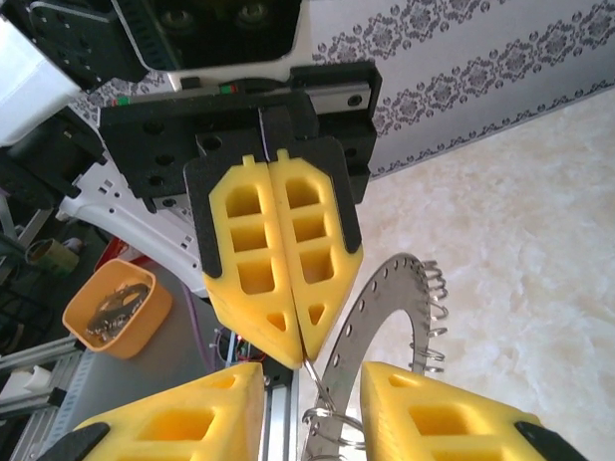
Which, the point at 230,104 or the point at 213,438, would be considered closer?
the point at 213,438

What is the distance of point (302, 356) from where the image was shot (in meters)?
0.118

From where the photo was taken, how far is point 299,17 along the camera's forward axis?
0.110 metres

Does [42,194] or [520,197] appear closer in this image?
[42,194]

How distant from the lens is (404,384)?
0.260 ft

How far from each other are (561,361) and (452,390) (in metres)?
0.405

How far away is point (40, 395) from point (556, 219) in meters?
0.930

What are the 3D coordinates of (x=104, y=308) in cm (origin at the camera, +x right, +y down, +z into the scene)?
(-43.7, 16.7, 84.0)

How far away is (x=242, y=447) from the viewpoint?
72 millimetres

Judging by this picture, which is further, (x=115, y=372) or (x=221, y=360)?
(x=115, y=372)

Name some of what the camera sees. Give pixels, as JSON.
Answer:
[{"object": "large flat dark-grey metal keyring", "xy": [367, 314]}]

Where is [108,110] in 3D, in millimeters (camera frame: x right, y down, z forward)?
(-65, -39, 127)

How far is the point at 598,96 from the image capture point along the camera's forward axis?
1.933 ft

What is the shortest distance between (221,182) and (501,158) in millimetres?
590

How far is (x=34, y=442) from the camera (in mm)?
696

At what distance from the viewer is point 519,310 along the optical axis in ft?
1.455

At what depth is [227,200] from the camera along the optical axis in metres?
0.122

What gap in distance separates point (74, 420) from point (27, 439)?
4.61 inches
